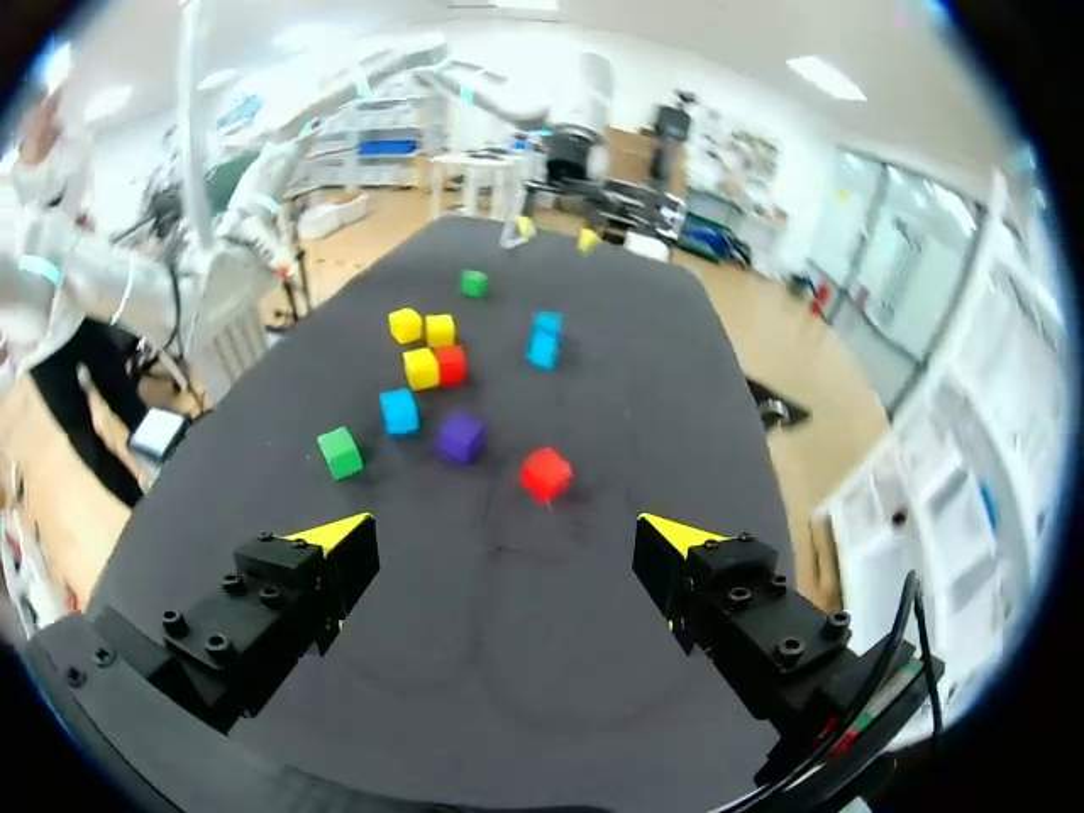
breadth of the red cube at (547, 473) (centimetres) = 4.2
